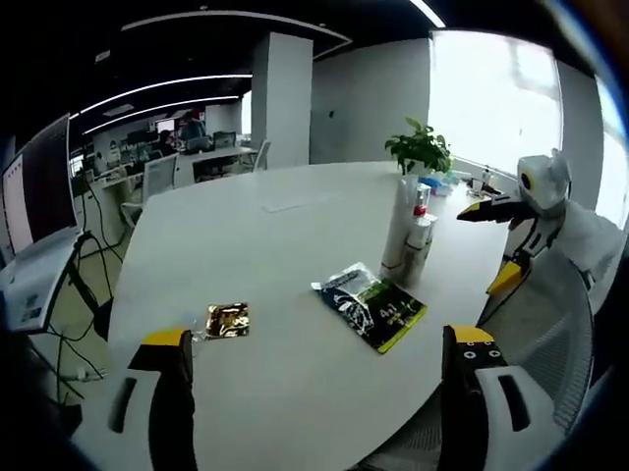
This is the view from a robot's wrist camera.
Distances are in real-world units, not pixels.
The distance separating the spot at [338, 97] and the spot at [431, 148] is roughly 288.6 cm.
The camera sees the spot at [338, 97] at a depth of 306.0 cm.
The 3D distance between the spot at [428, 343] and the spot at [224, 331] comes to 28.8 cm.
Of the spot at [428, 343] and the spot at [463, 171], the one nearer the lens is the spot at [428, 343].
